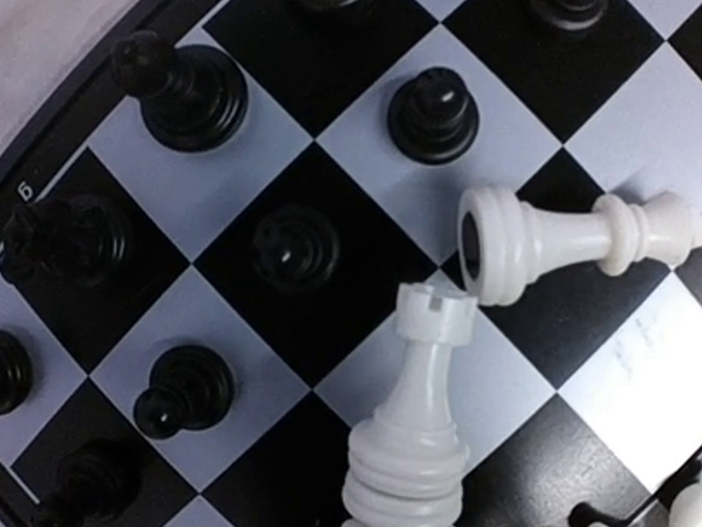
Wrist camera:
Input: what depth is pixel column 673, row 59 at
[millimetres] Leave out the unit.
Output: 102
Input: Please report the distance between the lens and pixel column 541, row 311. [millimetres] Leave out the unit.
Output: 106
Input: Estimate depth: pixel column 694, row 513. [millimetres] Leave out the unit.
Output: 97
Input: Depth estimate for pixel column 590, row 73, please. [millimetres] Leave out the unit.
Output: 104
Input: From where this photo was taken, how far away is pixel column 571, row 77? [millimetres] Leave out the unit.
Output: 104
Input: So how far away from us is pixel column 240, row 491 in this picture? [millimetres] Leave out the unit.
Output: 111
